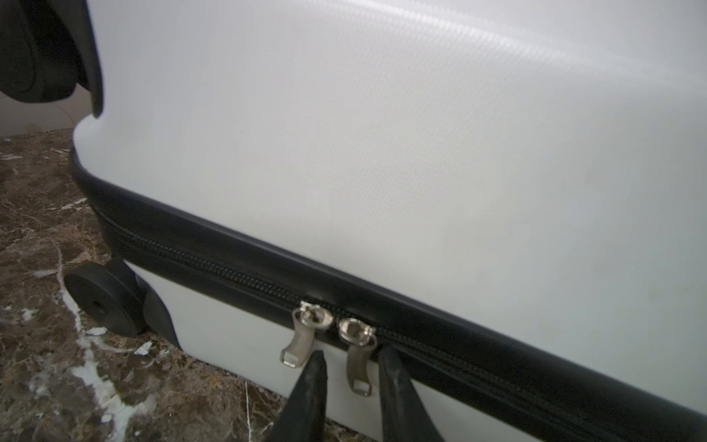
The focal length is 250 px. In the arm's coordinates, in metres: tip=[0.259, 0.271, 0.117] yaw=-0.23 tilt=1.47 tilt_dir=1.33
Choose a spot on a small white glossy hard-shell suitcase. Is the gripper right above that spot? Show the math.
Small white glossy hard-shell suitcase: at (431, 169)
Going straight down, the gripper lands at: (354, 360)
Gap right in the image ≈ 0.010 m
Gap up in the image ≈ 0.011 m
Image right, in the arm's axes = (cos(yaw), sin(yaw)) = (cos(-0.23), sin(-0.23)) = (0.974, -0.228)
Image up, in the arm's axes = (-sin(yaw), cos(yaw)) = (0.228, 0.974)
Move = gap right × image right + gap up × image up = 0.010 × (0.974, -0.228) + 0.011 × (0.228, 0.974) = (0.012, 0.008) m
Goal = tip + move = (0.259, 0.271) + (0.012, 0.008) = (0.271, 0.279) m
Distance to move = √(0.012² + 0.008²) = 0.014 m
Lined up (within 0.02 m)? 0.014 < 0.02, so yes
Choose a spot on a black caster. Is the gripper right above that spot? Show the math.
Black caster: at (104, 289)
Going straight down, the gripper lands at: (354, 360)
Gap right in the image ≈ -0.158 m
Gap up in the image ≈ 0.060 m
Image right, in the arm's axes = (cos(yaw), sin(yaw)) = (cos(-0.23), sin(-0.23)) = (0.974, -0.228)
Image up, in the arm's axes = (-sin(yaw), cos(yaw)) = (0.228, 0.974)
Move = gap right × image right + gap up × image up = -0.158 × (0.974, -0.228) + 0.060 × (0.228, 0.974) = (-0.140, 0.094) m
Goal = tip + move = (0.259, 0.271) + (-0.140, 0.094) = (0.119, 0.365) m
Distance to move = √((-0.140)² + 0.094²) = 0.169 m
Lined up (within 0.02 m)? 0.169 ≥ 0.02, so no
